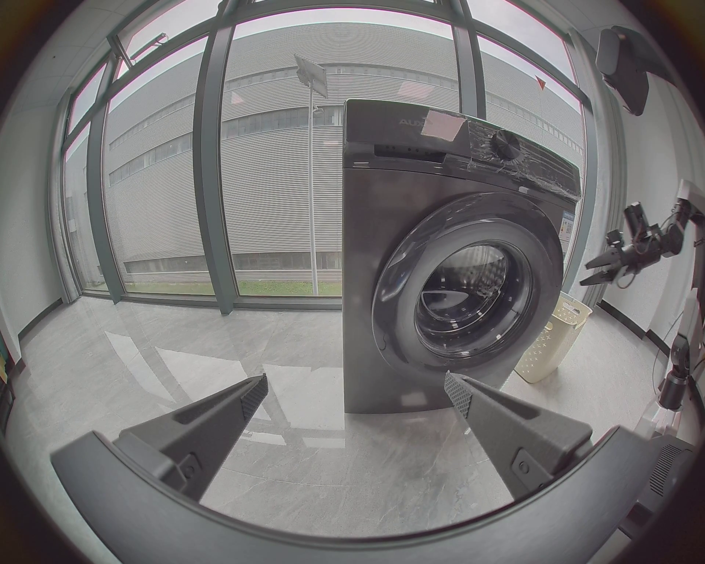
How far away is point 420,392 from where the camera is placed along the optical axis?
52.5 centimetres

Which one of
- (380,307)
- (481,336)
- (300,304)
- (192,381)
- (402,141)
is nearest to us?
(402,141)

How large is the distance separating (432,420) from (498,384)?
282mm

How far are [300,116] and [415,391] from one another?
1340 mm

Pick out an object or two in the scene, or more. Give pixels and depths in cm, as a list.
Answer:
- washing machine (374,220): 32.0 cm

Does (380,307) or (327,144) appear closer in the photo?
(380,307)

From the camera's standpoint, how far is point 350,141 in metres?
0.26

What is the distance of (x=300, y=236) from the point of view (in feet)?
3.57

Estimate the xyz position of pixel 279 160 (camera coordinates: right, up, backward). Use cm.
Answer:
(-39.5, 66.1, -90.3)

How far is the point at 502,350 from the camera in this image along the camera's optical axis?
46.1cm

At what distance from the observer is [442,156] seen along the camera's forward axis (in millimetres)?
264

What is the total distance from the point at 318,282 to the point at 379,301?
2.985 ft

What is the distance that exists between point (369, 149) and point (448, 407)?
0.81 metres

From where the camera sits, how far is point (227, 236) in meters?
1.06

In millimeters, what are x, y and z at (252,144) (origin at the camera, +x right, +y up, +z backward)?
(-555, 765, -851)

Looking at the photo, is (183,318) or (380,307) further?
(183,318)

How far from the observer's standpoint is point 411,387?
51.1 cm

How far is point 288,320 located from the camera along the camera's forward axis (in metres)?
1.09
